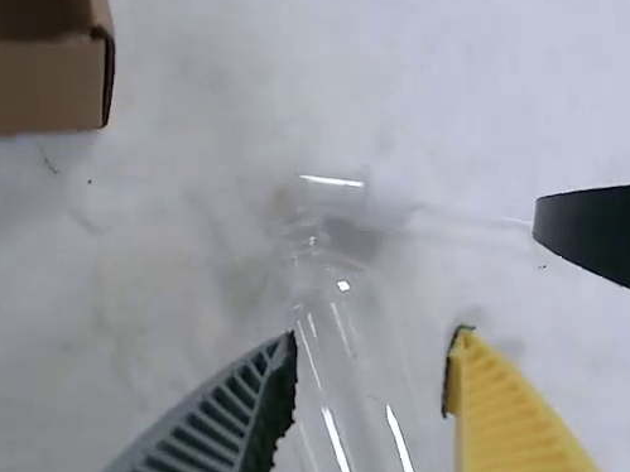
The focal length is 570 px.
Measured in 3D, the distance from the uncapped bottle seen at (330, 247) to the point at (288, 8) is 11.8 cm.
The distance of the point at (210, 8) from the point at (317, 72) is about 5.3 cm.
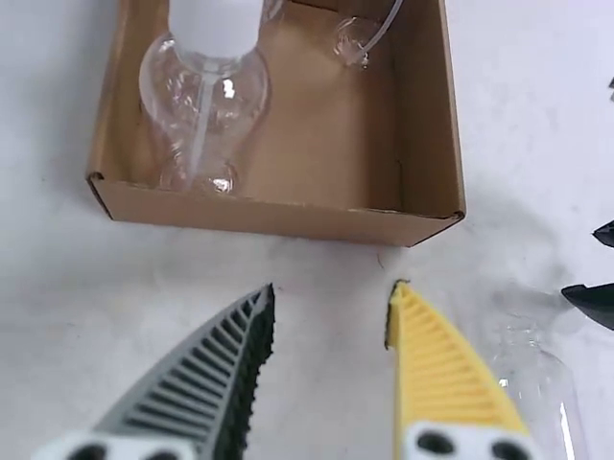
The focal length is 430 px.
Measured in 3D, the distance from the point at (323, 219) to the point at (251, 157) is 8.0 cm.
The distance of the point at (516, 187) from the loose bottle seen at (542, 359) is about 12.3 cm.
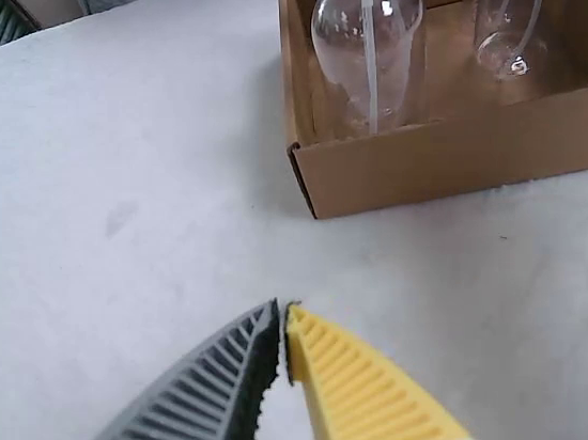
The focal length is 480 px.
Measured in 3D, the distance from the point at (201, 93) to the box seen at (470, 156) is 20.4 cm.
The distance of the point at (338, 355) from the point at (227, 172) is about 20.4 cm.
